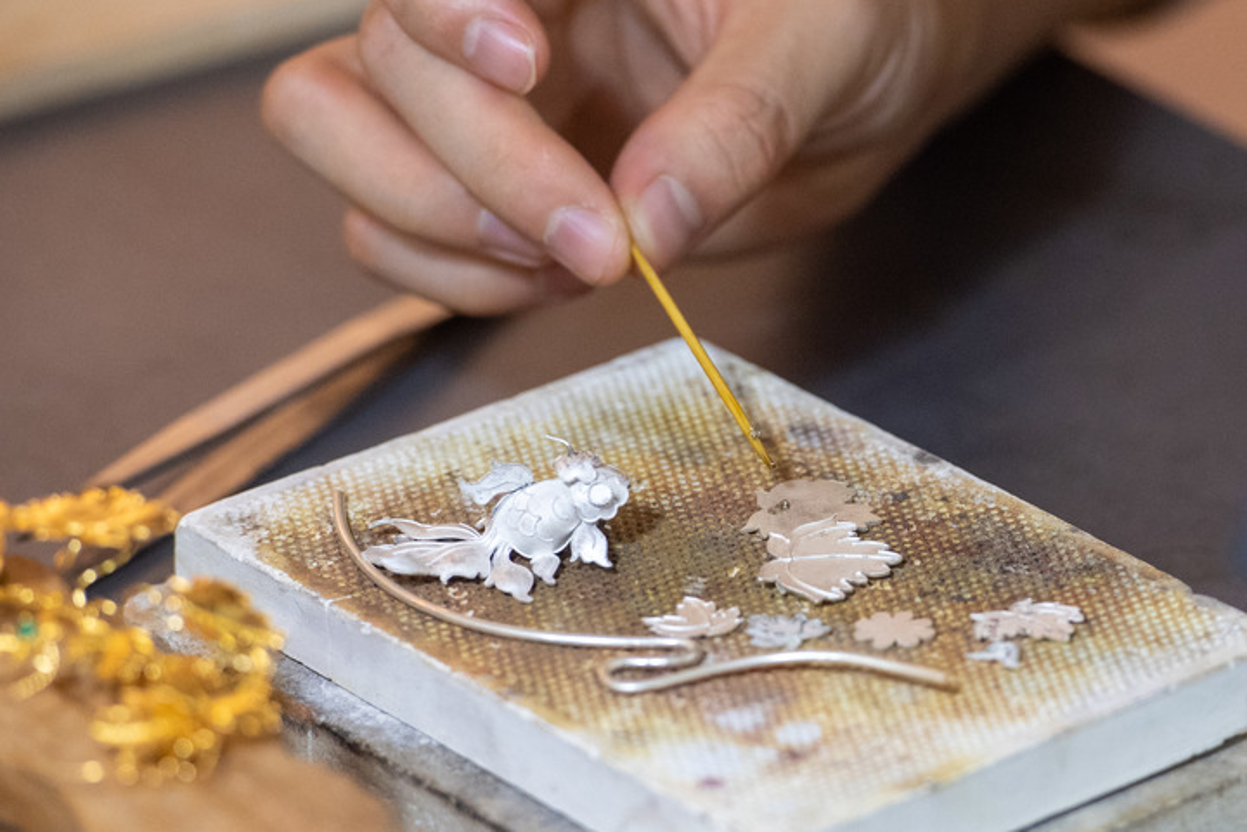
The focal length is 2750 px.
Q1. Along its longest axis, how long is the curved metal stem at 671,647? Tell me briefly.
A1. I'd say 4.1 inches.

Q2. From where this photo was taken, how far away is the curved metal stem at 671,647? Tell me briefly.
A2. Its depth is about 18.6 inches.

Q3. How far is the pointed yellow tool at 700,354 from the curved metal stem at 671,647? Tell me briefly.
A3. It's about 3.3 inches.

